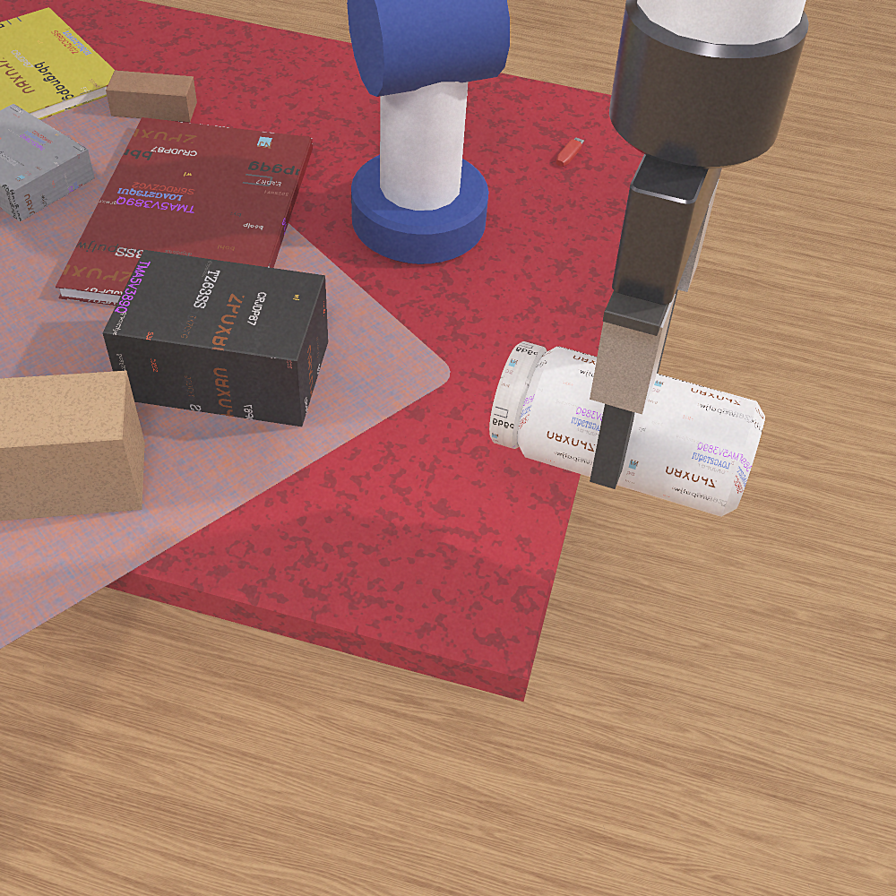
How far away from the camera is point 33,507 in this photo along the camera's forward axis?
62.5 centimetres

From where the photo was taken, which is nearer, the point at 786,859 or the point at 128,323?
the point at 128,323

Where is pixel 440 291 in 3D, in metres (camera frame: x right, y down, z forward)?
(-0.005, -0.111, 0.774)

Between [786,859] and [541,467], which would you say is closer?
[541,467]

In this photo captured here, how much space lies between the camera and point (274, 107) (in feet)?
2.964

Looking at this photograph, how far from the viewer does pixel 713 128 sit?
0.394m

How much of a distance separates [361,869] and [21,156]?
0.764 m

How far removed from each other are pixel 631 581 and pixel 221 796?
55.4cm

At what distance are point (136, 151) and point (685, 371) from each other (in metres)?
0.978

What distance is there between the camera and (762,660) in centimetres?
131.2

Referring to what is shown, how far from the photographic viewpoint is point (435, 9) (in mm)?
659

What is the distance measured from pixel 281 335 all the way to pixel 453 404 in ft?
0.404

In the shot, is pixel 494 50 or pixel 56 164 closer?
pixel 494 50

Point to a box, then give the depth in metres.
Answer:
[151, 96], 0.865 metres

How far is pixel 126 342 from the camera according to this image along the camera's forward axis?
650mm

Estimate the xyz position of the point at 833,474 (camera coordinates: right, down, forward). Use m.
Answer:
(0.530, 0.036, 1.501)

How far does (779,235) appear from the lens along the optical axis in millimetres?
1820

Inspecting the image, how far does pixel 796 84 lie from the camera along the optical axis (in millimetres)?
2112
